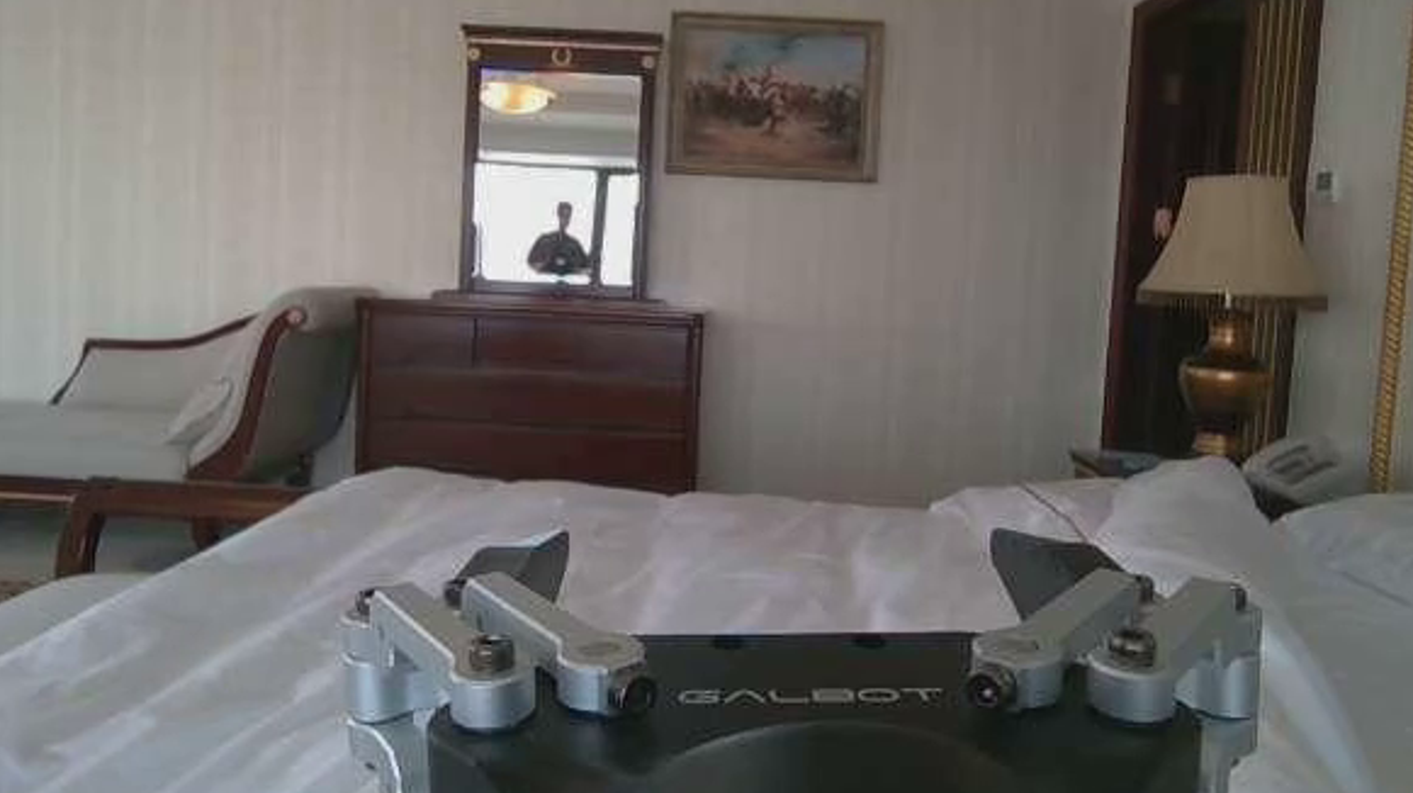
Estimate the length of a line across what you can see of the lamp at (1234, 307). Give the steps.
Actual size ≈ 56.7 cm
Opposite edges: (1191, 178), (1263, 395)
Size in the image = √((1263 - 1191)² + (395 - 178)²) = 229 px
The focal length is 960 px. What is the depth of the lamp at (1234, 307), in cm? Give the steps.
Distance from the camera = focal length · actual size / size in the image = 960 · 56.7 / 229 = 237.7 cm
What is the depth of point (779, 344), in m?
3.68
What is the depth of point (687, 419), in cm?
321.6
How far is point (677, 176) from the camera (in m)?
3.64
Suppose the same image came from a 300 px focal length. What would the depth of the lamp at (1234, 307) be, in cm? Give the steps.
Distance from the camera = focal length · actual size / size in the image = 300 · 56.7 / 229 = 74.3 cm
